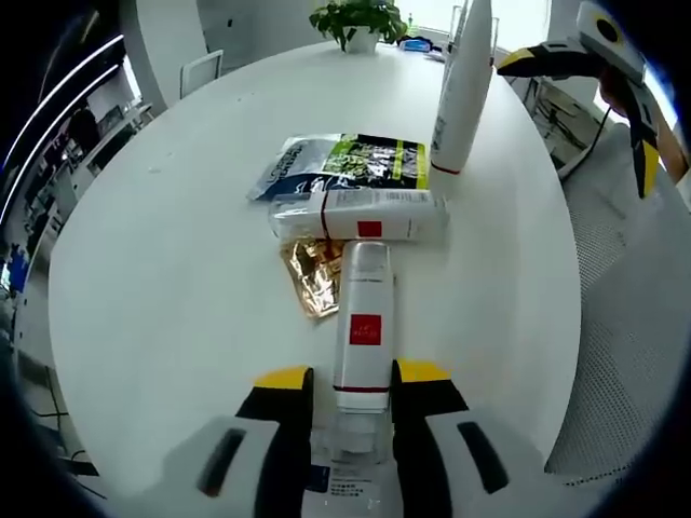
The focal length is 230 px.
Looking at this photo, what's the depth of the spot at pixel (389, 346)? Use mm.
103

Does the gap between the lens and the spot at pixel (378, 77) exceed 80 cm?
No.

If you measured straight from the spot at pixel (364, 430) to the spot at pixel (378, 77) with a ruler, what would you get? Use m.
0.571

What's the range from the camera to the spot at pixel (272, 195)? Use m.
0.191

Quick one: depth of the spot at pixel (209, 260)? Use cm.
16.2

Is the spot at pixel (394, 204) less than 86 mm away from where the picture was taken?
No.

